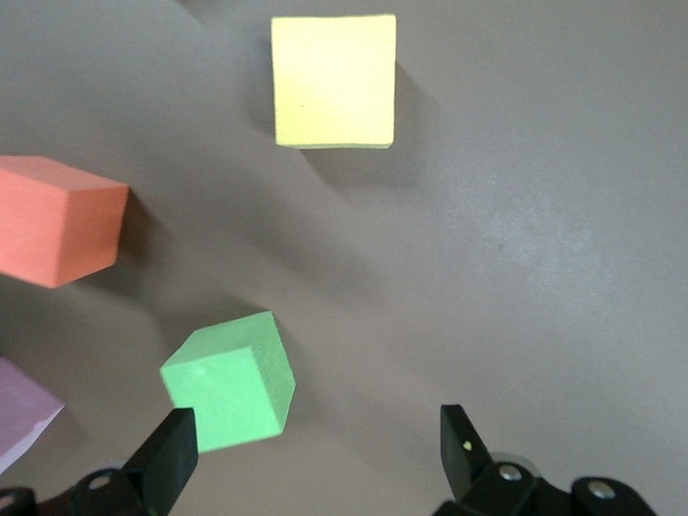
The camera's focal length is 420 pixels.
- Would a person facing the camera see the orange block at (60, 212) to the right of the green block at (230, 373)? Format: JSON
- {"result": "yes"}
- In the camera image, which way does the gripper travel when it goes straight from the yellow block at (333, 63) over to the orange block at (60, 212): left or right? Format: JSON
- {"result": "left"}
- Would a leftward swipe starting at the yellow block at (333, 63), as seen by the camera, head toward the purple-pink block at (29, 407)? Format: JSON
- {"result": "yes"}
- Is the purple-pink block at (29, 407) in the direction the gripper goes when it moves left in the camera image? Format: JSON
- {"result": "yes"}
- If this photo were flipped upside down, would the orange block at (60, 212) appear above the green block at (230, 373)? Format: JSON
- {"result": "no"}
